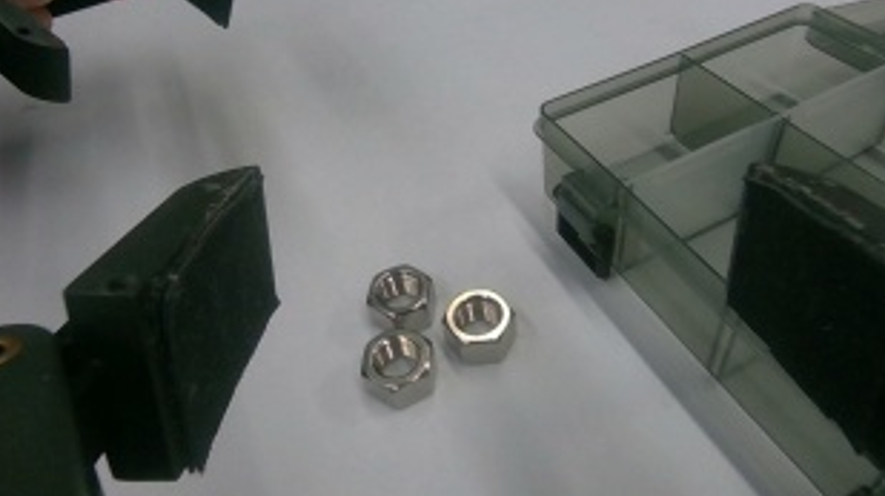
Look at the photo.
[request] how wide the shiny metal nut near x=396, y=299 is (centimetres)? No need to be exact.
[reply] 2 cm
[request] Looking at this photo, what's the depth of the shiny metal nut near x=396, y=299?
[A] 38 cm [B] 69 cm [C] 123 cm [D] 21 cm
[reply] D
